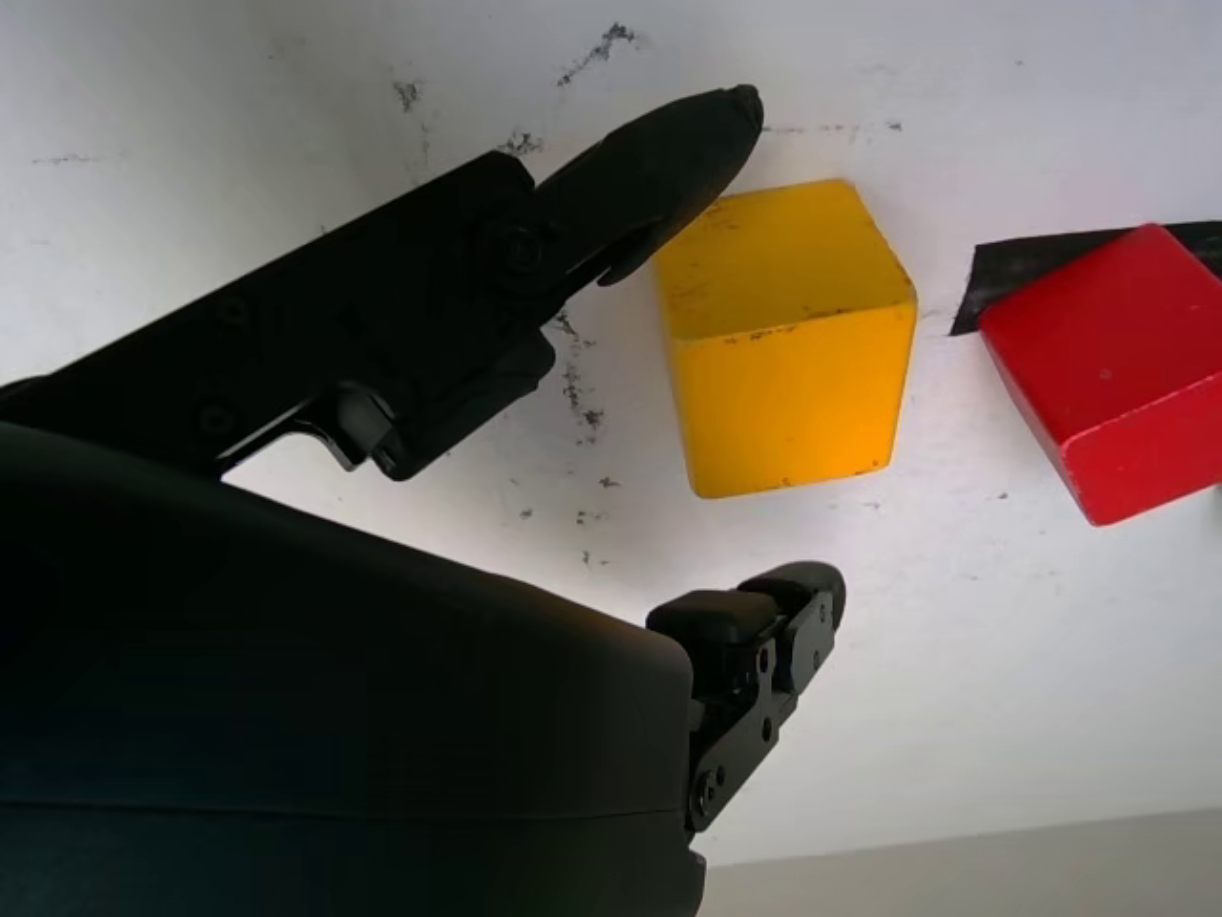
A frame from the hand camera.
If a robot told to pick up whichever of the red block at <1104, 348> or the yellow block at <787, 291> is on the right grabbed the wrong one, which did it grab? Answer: The yellow block
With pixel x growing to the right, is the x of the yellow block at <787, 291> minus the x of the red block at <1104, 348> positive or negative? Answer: Negative
